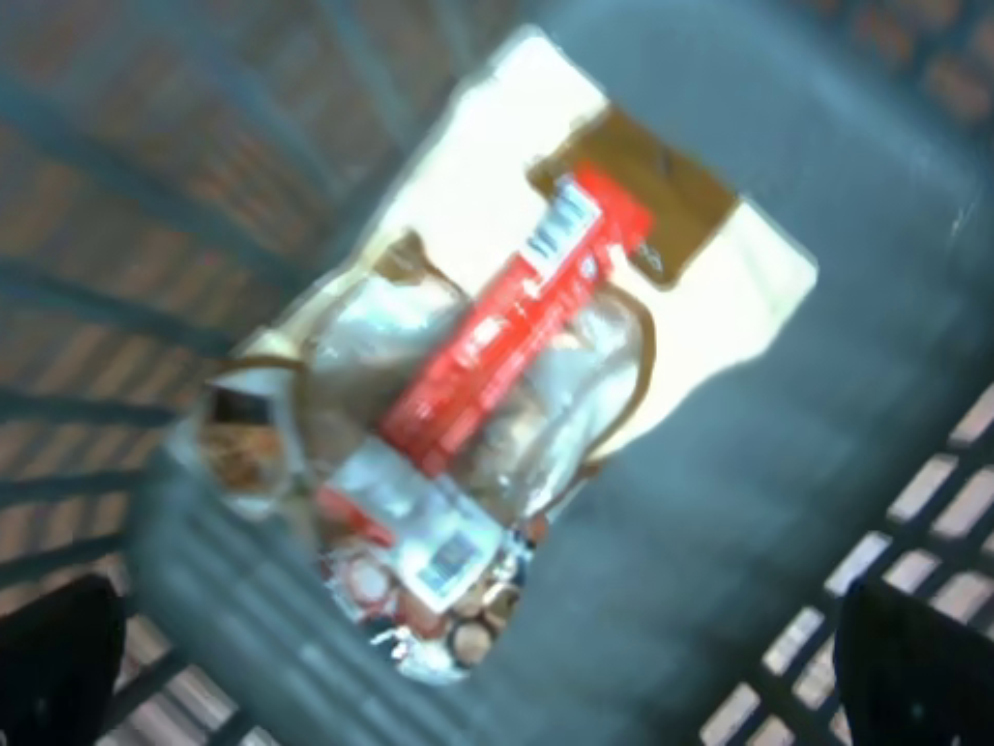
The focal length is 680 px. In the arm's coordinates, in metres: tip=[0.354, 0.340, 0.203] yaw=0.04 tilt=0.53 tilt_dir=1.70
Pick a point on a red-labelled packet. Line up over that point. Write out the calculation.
Red-labelled packet: at (502, 361)
Going straight down, the gripper lands at: (491, 497)
Offset right in the image ≈ 0.004 m
Offset up in the image ≈ 0.049 m
Image right, in the arm's axes = (cos(yaw), sin(yaw)) = (cos(0.04), sin(0.04)) = (0.999, 0.040)
Image up, in the arm's axes = (-sin(yaw), cos(yaw)) = (-0.040, 0.999)
Move = offset right × image right + offset up × image up = 0.004 × (0.999, 0.040) + 0.049 × (-0.040, 0.999) = (0.002, 0.049) m
Goal = tip + move = (0.354, 0.340) + (0.002, 0.049) = (0.356, 0.389) m
Length of the move = √(0.002² + 0.049²) = 0.049 m
Already lined up (within 0.02 m)? 0.049 ≥ 0.02, so no
